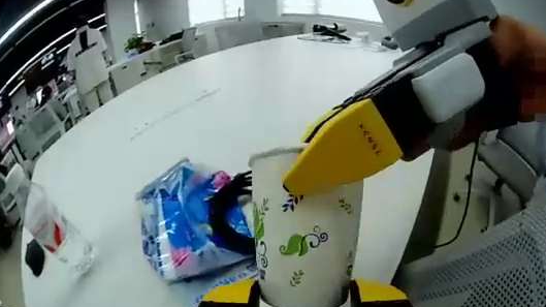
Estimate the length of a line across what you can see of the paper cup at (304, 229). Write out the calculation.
Real size ≈ 5.1 cm
Edges: (255, 232), (358, 226)
Apparent size = sqrt((358 - 255)^2 + (232 - 226)^2) = 103 px
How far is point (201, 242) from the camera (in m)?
0.180
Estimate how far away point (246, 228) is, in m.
0.235
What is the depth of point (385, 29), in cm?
177.7
